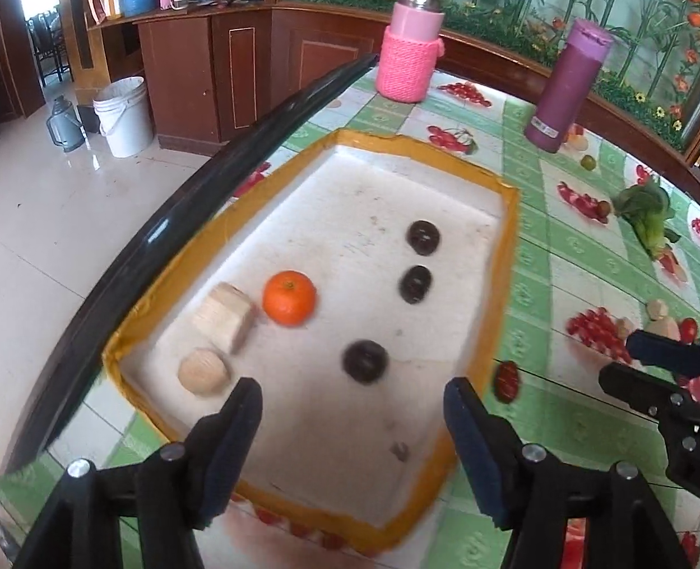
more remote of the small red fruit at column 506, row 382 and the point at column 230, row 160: point at column 230, row 160
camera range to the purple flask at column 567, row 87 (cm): 34.9
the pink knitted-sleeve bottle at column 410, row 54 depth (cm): 37.4
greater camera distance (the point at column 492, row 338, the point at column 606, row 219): point at column 606, row 219
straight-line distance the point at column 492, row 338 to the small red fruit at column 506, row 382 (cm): 4.9
